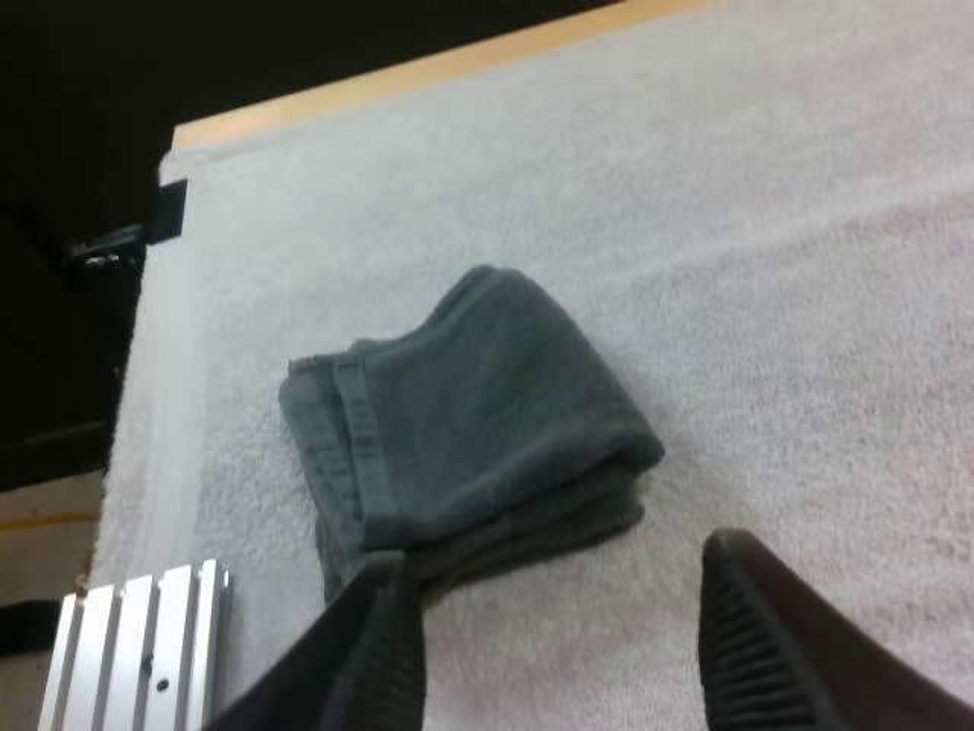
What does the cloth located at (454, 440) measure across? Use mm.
146 millimeters

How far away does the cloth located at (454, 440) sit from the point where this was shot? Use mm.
427 millimeters

